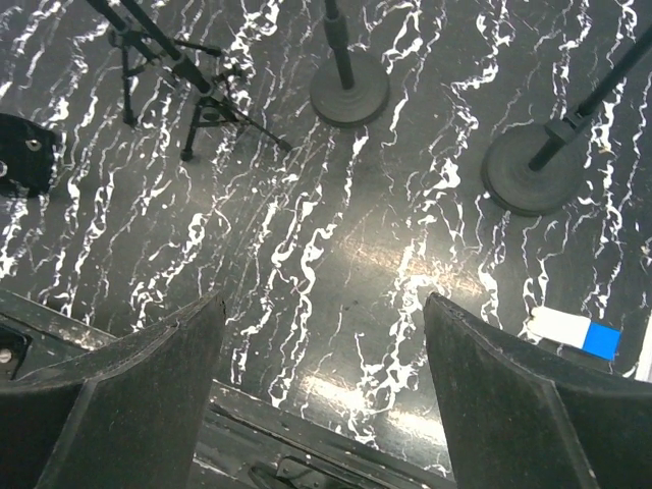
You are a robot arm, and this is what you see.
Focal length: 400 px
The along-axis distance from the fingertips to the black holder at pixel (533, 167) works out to 30 cm.
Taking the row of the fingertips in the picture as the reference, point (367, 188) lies above it.
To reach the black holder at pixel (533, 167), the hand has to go right.
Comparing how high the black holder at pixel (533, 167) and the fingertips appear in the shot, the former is higher.
